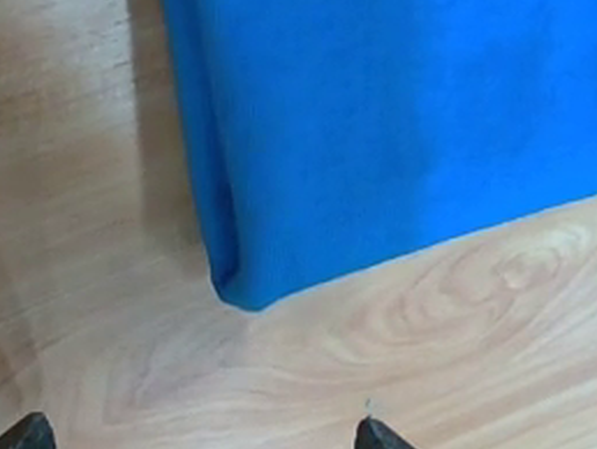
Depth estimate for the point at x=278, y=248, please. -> 5.3in
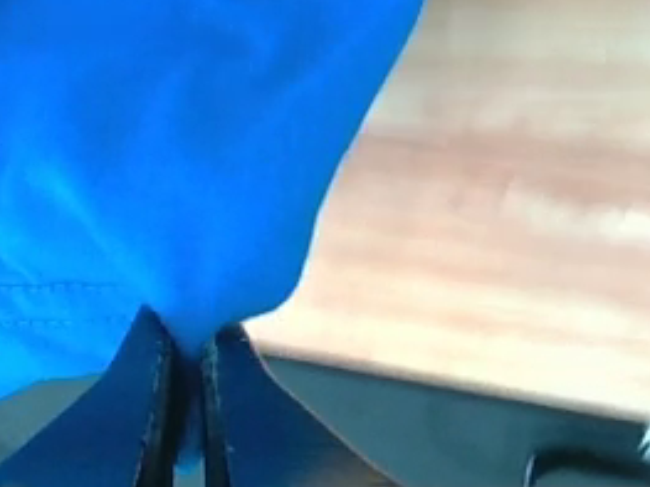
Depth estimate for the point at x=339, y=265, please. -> 9.8in
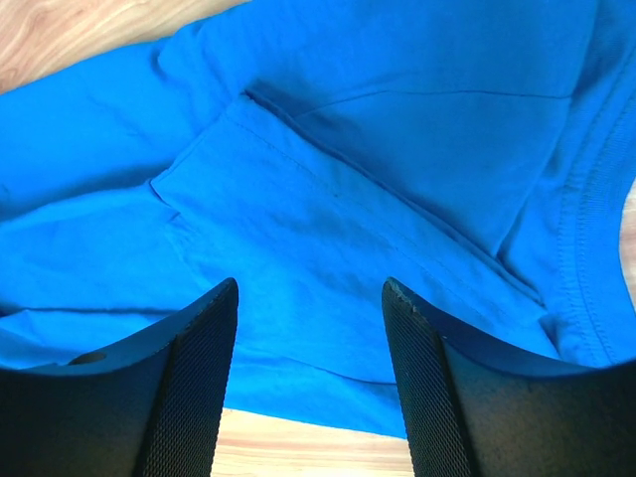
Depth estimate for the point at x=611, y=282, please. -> 6.1in
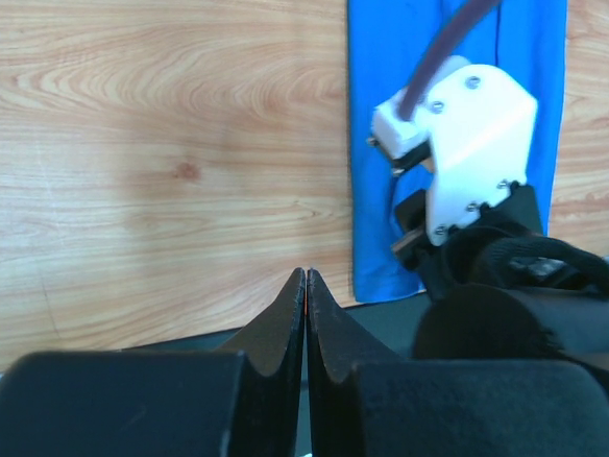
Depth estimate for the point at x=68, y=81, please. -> 9.4in
